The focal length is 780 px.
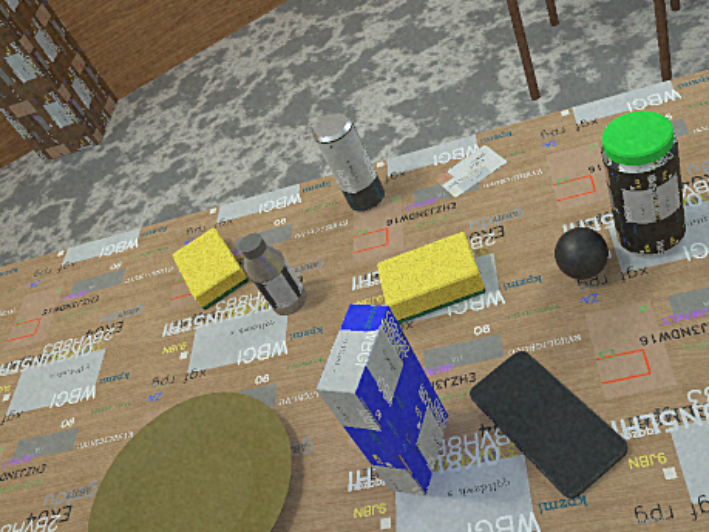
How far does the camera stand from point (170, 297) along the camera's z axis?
1084mm

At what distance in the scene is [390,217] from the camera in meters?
1.027

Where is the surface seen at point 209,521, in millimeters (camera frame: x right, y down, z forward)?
(-149, 264, 817)

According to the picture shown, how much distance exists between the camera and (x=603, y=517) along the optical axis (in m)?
0.671

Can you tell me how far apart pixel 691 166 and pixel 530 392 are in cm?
35.2

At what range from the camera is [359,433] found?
0.680m

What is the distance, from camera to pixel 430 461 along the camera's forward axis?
75.5 centimetres

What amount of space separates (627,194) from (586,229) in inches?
2.63

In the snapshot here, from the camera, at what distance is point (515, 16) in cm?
210.2

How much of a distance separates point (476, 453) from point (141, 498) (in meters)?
0.377

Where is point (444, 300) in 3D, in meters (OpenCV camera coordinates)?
(0.104, 0.040, 0.882)

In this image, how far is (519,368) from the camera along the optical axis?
0.791m

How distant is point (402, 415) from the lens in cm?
69.6
